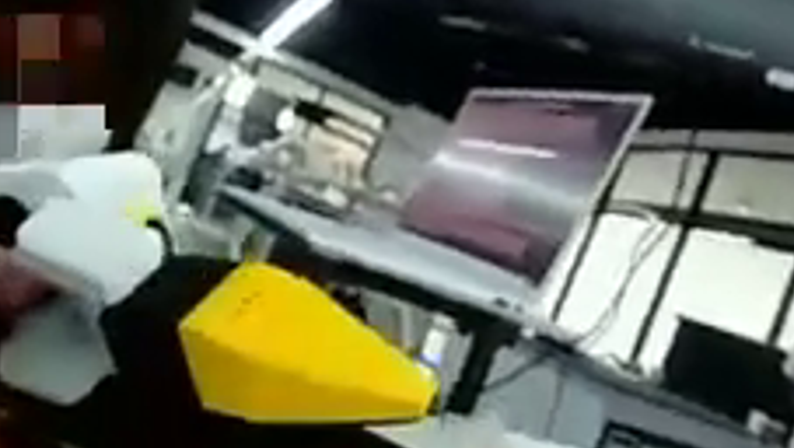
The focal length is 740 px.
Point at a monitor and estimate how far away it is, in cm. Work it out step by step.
Pixel: (519, 173)
Edges: (470, 254), (561, 93)
Span in the image = sqrt((561 - 470)^2 + (254 - 93)^2) = 185 px
Real span ≈ 22.3 cm
Distance from the camera = focal length * real span / span in the image = 740 * 22.3 / 185 = 89.2 cm
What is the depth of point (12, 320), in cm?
13.9
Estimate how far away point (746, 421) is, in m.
2.822
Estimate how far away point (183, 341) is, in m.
0.122
